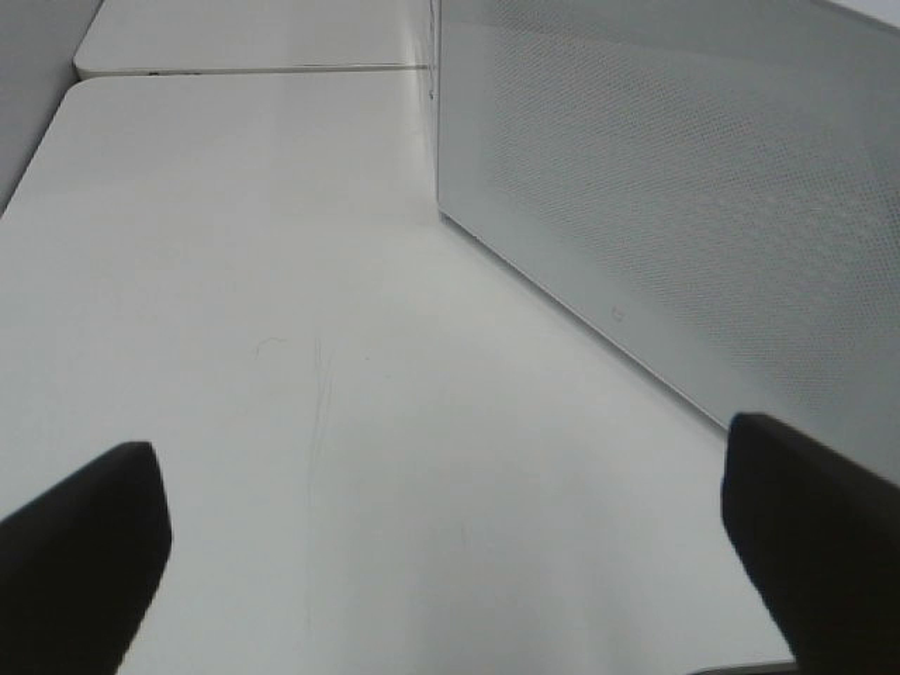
Q: Up or down, in the image from the gripper's camera, to point the fingers at the microwave @ (682, 165)?
(A) down (B) up
A: (B)
Q: right shift needed to reach the microwave @ (682, 165)?
(A) No (B) Yes
A: (B)
Q: How far to go forward till I'm level with the microwave @ (682, 165)?
(A) 9.8 in (B) 14.9 in
A: (A)
